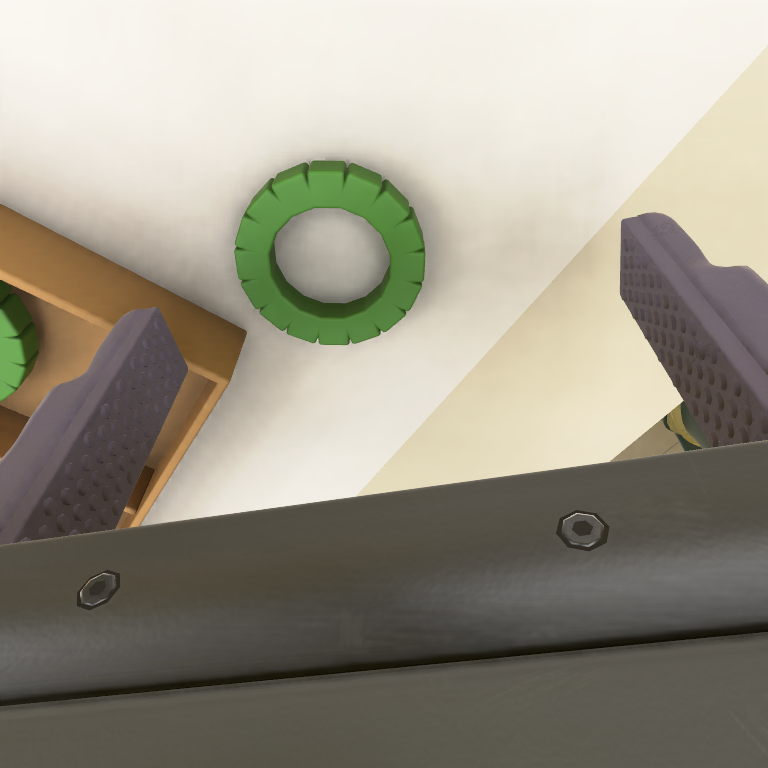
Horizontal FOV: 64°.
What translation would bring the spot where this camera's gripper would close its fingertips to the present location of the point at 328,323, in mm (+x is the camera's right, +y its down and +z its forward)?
(-17, 2, 36)

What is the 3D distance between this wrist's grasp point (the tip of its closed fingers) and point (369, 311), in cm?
3.3

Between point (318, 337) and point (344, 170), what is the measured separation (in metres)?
0.052

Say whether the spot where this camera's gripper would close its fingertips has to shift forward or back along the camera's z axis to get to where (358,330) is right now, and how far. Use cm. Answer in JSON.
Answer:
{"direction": "forward", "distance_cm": 3.7}

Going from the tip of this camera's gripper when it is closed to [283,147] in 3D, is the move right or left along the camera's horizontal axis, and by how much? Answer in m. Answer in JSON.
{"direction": "left", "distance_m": 0.027}

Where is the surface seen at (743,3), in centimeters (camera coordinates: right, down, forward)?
(8.4, -8.9, 14.4)

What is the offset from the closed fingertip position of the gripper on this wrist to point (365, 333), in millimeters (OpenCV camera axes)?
(-6, 5, 38)

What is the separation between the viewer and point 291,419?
0.223 metres

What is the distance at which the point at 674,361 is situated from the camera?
11.5 centimetres

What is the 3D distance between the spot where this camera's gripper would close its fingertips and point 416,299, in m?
0.043

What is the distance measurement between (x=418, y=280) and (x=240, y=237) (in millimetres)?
51

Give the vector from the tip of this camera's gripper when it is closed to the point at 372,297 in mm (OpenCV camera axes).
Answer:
(-4, -6, 35)

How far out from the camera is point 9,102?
160 mm

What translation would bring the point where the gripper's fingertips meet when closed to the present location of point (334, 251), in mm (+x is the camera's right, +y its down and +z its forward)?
(-15, -19, 32)

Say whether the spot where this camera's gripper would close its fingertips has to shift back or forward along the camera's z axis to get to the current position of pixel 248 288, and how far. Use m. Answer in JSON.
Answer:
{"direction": "forward", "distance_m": 0.029}

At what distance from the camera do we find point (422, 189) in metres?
0.172

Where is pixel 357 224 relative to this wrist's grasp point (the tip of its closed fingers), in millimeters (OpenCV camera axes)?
(-8, -26, 27)

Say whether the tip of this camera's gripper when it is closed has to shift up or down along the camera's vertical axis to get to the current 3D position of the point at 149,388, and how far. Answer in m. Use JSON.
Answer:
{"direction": "down", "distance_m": 0.022}

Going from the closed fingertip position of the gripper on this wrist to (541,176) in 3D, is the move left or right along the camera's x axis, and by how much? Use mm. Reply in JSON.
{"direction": "right", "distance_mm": 43}

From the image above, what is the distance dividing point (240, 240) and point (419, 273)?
0.167 ft
